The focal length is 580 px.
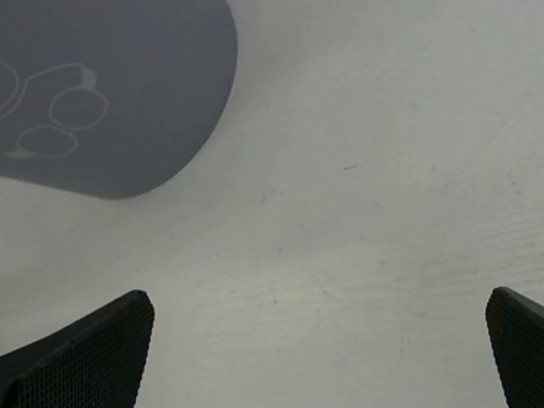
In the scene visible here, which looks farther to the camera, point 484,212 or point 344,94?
point 344,94

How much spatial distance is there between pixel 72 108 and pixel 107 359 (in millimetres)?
224

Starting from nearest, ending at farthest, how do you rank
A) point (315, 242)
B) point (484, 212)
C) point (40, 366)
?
point (40, 366), point (484, 212), point (315, 242)

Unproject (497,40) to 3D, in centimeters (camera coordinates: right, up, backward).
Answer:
(12.8, 9.3, -31.8)

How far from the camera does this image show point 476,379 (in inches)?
11.02

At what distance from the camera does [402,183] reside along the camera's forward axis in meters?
0.327

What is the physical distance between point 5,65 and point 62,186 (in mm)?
131

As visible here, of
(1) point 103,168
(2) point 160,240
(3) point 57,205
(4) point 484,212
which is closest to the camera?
(4) point 484,212

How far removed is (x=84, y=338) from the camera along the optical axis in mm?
112

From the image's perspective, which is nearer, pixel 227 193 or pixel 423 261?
pixel 423 261

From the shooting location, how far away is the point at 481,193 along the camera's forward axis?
0.989 ft

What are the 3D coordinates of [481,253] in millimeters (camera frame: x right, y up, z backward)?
(110, -26, -294)

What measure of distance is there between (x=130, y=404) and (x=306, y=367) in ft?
0.678

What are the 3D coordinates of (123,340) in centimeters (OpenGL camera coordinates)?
(-3.3, -3.1, -13.2)

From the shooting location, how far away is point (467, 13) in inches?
13.06

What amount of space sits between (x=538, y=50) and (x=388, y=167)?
10.4cm

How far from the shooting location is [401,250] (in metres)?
0.317

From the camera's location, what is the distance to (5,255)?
0.498 meters

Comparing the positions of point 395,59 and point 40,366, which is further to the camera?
point 395,59

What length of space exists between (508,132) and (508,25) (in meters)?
0.064

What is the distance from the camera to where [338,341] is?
1.063ft

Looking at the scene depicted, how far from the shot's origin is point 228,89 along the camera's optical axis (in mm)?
409

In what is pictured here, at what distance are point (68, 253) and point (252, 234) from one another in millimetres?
169
